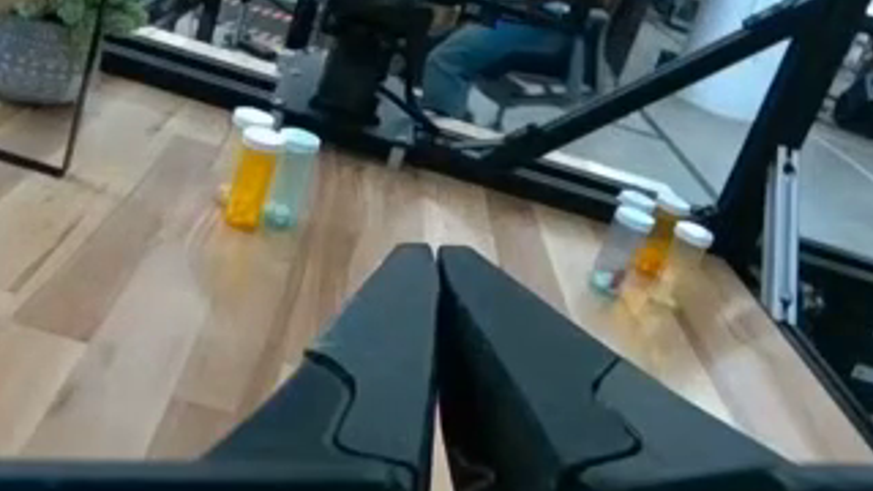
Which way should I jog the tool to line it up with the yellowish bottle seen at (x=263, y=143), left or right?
Left
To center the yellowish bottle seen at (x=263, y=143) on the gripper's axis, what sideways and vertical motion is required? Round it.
Left by 8 cm, then down by 13 cm
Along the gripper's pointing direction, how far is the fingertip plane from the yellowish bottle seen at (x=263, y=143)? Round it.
About 41 cm
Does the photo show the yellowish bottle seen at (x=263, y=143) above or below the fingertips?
Above
